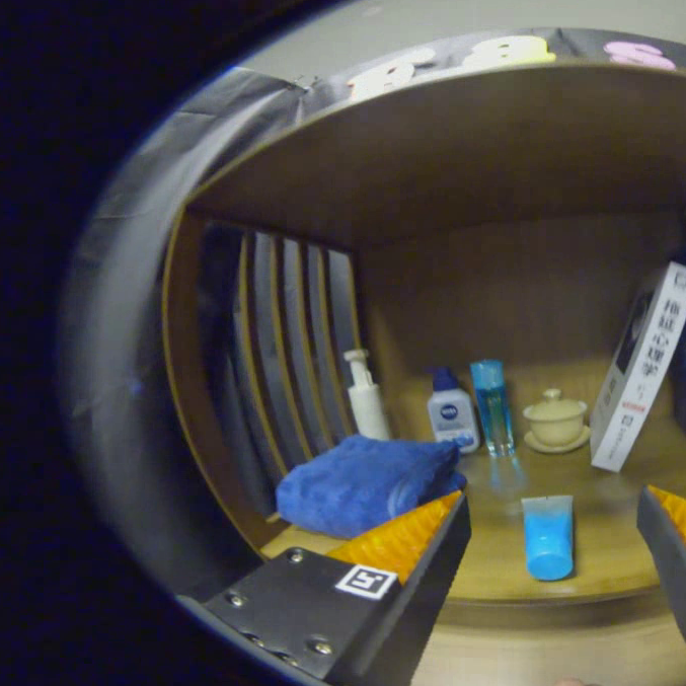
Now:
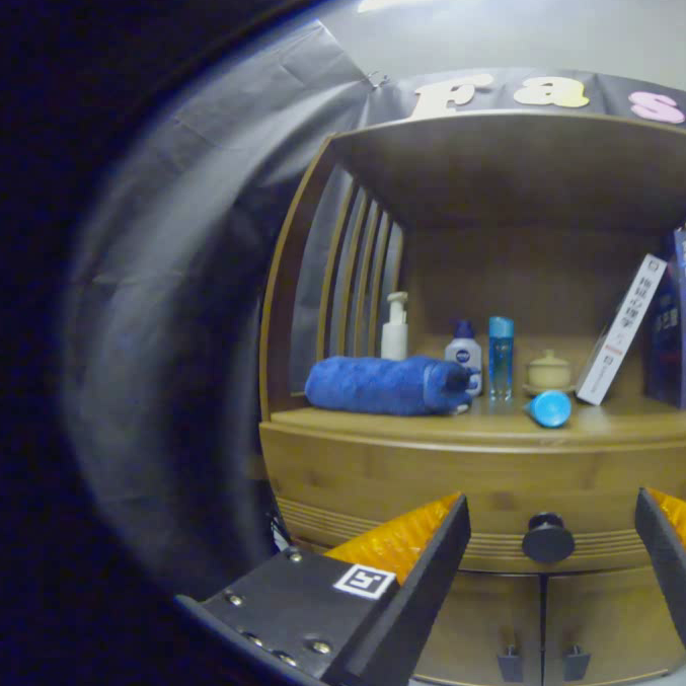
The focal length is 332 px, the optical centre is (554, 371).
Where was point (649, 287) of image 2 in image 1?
[677, 314]
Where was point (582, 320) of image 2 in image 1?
[589, 335]
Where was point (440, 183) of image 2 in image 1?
[361, 200]
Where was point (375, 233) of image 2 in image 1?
[306, 278]
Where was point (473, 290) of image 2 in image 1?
[449, 315]
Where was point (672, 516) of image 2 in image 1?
on the gripper
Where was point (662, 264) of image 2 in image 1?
out of view
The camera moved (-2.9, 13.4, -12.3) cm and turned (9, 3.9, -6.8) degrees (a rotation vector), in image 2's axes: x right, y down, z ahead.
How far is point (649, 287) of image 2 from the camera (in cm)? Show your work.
In image 1: (677, 314)
Lens distortion: too large to triangulate
Depth by eye ≈ 44.5 cm
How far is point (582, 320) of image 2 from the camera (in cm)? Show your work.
In image 1: (589, 335)
Lens distortion: too large to triangulate
Depth by eye ≈ 61.7 cm
